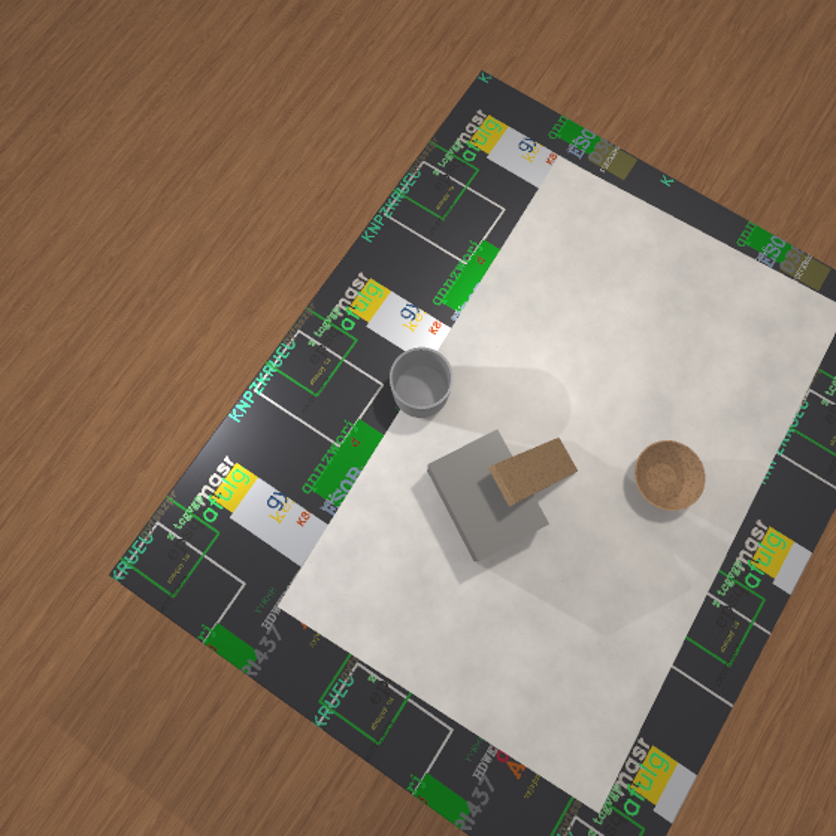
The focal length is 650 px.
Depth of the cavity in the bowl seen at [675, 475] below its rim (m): 0.027 meters
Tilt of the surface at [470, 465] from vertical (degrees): 90 deg
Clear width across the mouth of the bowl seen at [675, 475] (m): 0.079 meters
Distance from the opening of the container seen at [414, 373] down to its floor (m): 0.058 meters
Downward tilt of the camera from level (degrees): 78 deg
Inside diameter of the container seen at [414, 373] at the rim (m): 0.068 meters
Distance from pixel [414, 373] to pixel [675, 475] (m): 0.341 meters
